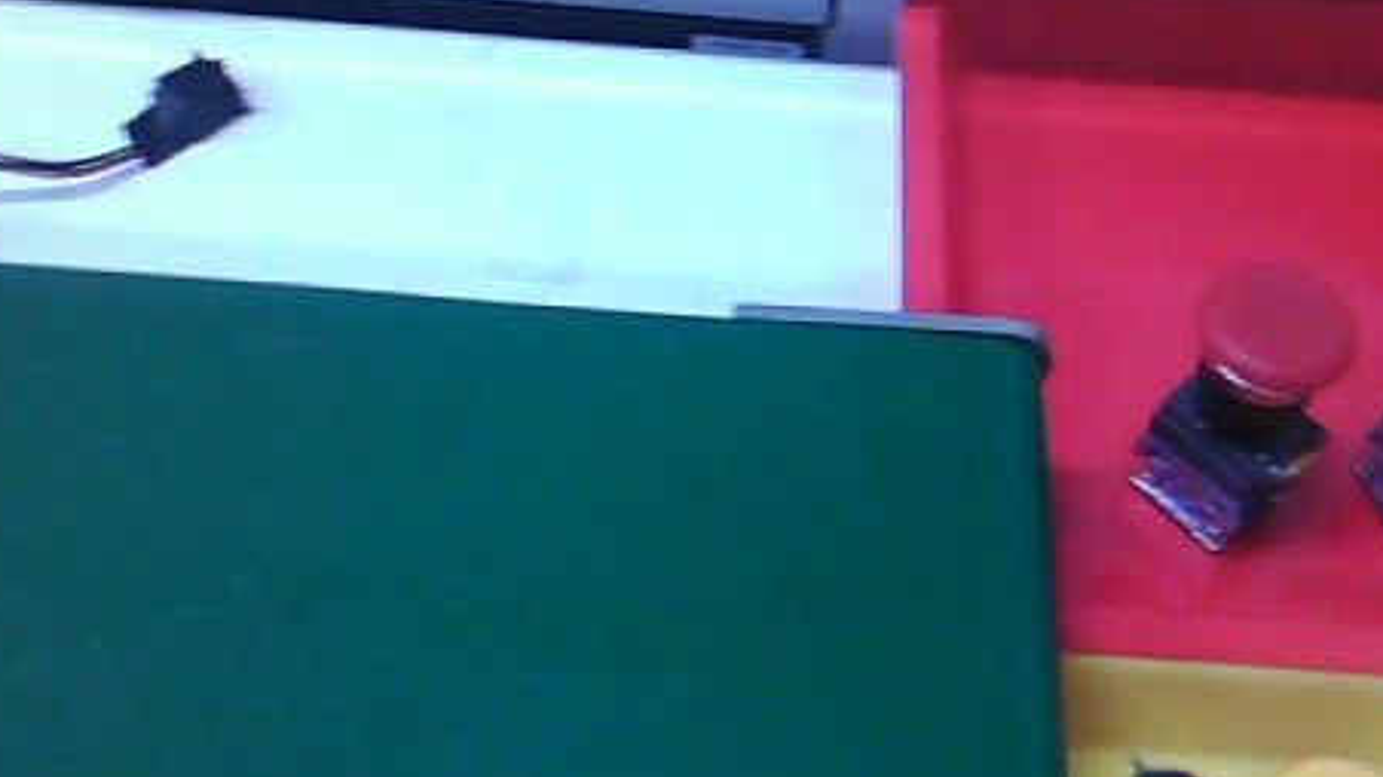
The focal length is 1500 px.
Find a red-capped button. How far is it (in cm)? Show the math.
Location: (1280, 334)
Edge pixels: (1215, 284), (1336, 377)
Apparent size = √((1336 - 1215)² + (377 - 284)²) = 153 px
True size ≈ 3.7 cm
Distance = focal length · true size / apparent size = 1500 · 3.7 / 153 = 36.3 cm
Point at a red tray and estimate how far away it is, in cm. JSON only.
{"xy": [1124, 136], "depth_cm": 50.6}
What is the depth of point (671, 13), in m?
0.529
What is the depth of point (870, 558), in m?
0.336
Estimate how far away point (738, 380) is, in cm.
36.1
